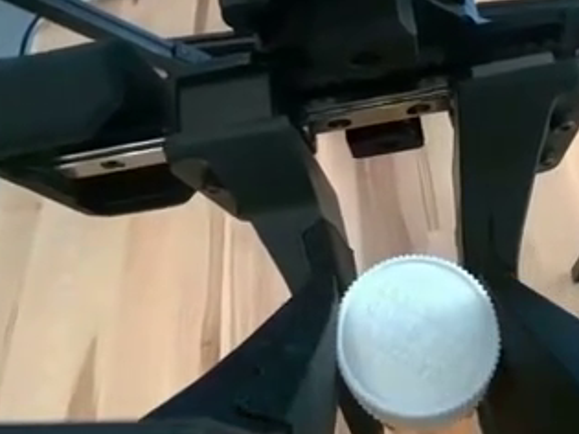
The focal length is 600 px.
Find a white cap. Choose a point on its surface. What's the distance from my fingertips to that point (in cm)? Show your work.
Where the fingertips would meet: pixel (413, 296), depth ~ 10.9 cm
White cap: pixel (420, 326), depth ~ 9.0 cm
Forward = object depth - fingertip depth = 9.0 - 10.9 = -1.9 cm
Right of the fingertips ~ -0.1 cm
Down from the fingertips ~ 0.1 cm
Distance = sqrt(forward**2 + right**2 + down**2) = sqrt((-1.9)**2 + (-0.1)**2 + 0.1**2) = 1.9 cm
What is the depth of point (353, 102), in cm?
13.6
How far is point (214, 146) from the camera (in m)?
0.128
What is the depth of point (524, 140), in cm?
13.0
